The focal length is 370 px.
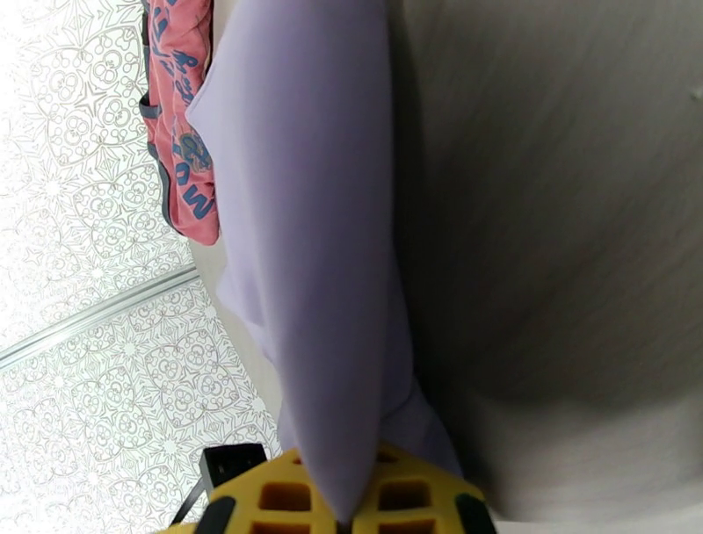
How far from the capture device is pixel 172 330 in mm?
719

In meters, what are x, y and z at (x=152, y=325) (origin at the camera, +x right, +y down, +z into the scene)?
(-0.427, 0.116, 0.712)

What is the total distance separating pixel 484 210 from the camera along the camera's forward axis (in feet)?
0.251

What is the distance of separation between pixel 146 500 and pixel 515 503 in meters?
0.710

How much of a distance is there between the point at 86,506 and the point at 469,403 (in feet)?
2.613

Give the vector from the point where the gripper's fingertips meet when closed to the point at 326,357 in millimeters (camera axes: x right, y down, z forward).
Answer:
(-6, -33, -24)

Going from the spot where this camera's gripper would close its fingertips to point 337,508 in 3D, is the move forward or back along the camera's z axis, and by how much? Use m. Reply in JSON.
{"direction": "back", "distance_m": 0.032}

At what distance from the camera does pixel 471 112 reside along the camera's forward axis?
0.068m

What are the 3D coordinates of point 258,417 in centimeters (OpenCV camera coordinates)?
(-17.7, 28.4, 66.8)

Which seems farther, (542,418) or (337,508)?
(542,418)

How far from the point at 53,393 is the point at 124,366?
20.7 centimetres

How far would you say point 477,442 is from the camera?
4.34 inches

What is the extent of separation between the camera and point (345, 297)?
0.216 feet

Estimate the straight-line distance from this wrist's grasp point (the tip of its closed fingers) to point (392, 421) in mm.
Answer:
14

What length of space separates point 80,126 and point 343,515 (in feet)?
1.790

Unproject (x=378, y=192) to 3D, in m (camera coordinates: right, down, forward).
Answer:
(0.005, -0.015, 0.068)

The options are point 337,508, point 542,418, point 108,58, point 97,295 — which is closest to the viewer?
point 337,508

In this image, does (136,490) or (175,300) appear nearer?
(136,490)

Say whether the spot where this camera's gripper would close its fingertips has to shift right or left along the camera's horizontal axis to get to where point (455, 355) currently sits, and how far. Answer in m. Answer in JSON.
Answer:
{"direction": "right", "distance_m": 0.029}

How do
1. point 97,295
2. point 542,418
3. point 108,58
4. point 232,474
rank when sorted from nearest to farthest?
point 542,418 → point 232,474 → point 108,58 → point 97,295

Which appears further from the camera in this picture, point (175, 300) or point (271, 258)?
point (175, 300)

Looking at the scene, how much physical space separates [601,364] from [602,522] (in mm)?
59

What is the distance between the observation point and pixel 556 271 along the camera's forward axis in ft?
0.214

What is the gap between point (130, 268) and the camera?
0.661 meters

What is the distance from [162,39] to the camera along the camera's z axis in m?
0.168

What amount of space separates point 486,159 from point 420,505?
75mm

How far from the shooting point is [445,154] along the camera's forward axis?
79mm
